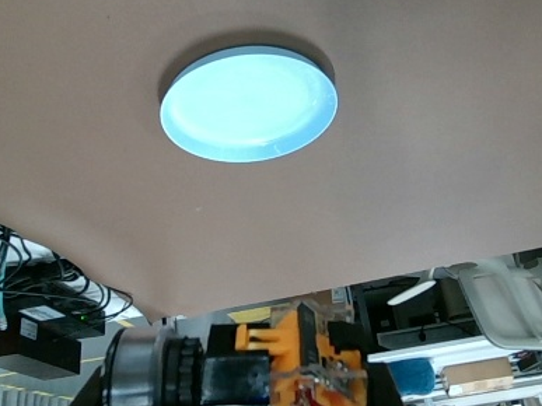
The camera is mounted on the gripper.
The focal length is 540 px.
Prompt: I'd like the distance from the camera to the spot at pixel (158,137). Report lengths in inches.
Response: roughly 24.2 inches

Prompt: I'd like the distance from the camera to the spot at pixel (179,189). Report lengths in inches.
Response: roughly 28.5 inches

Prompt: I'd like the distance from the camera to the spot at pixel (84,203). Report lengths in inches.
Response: roughly 28.6 inches

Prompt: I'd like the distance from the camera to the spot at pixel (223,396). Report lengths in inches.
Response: roughly 5.1 inches

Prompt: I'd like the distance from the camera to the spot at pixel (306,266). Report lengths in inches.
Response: roughly 41.2 inches

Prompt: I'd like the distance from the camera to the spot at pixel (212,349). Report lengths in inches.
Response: roughly 5.3 inches

